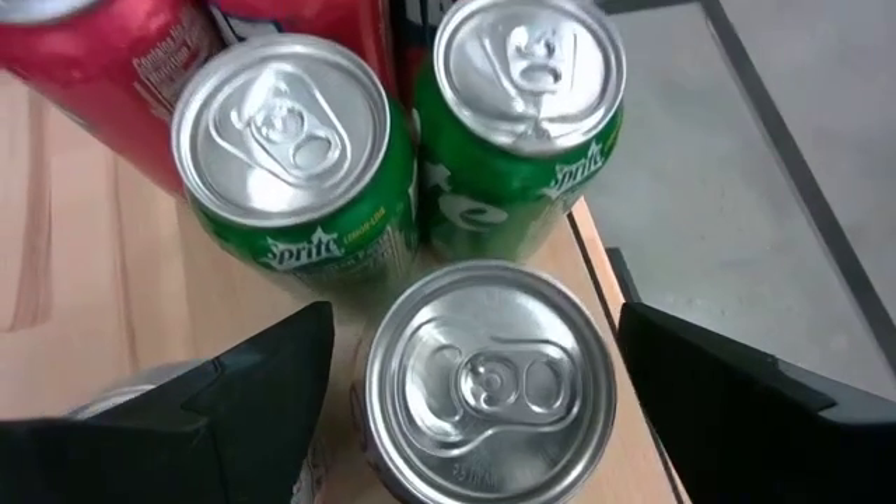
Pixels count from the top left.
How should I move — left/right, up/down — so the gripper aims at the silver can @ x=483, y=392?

Left 0.2 centimetres, down 0.8 centimetres

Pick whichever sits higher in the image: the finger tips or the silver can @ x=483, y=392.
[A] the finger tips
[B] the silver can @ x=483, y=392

A

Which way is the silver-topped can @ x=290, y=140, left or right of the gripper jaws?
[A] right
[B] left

B

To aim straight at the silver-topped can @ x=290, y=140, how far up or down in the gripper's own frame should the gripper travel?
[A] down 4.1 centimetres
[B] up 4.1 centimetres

B

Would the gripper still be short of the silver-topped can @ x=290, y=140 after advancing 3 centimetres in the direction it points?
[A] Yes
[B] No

B

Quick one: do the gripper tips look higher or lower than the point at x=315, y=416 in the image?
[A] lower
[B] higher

B

